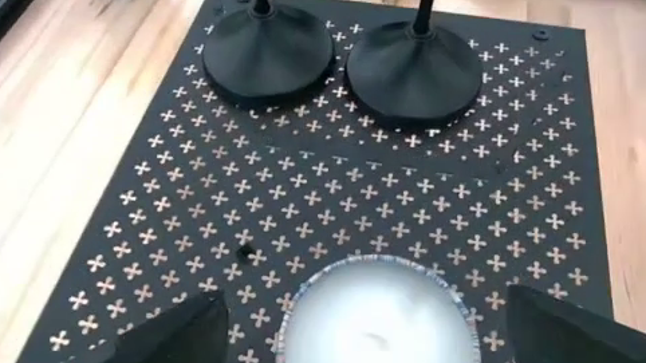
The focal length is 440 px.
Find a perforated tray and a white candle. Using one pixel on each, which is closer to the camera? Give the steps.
Perforated tray: pixel (168, 188), depth ≈ 19.3 cm
White candle: pixel (374, 355), depth ≈ 13.4 cm
Comparison: 13.4 < 19.3
Closer: white candle
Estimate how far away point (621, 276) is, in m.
0.325
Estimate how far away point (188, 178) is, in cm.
19.6
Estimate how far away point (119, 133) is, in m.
0.387
